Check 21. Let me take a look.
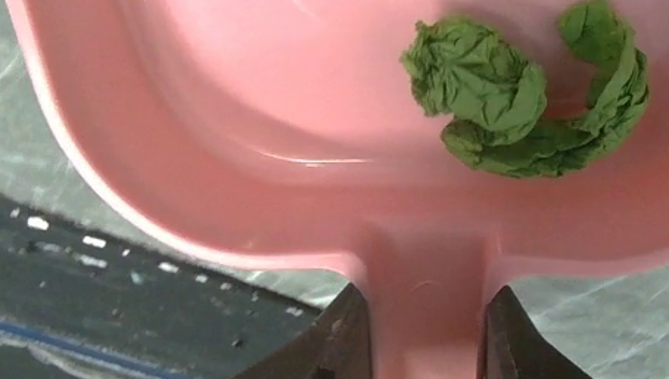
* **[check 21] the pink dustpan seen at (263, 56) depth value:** 14.5 cm.
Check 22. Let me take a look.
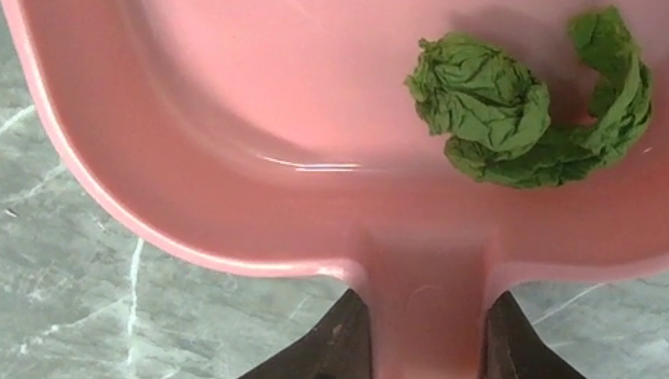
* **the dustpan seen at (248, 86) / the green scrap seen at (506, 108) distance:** 5.7 cm.
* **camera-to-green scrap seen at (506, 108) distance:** 12.1 cm.
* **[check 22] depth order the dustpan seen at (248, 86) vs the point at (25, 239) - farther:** The point at (25, 239).
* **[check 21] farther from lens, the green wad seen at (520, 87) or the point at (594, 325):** The point at (594, 325).
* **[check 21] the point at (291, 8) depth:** 13.9 cm.
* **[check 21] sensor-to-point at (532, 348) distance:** 9.6 cm.
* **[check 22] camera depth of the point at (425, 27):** 13.1 cm.
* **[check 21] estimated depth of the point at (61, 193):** 20.0 cm.
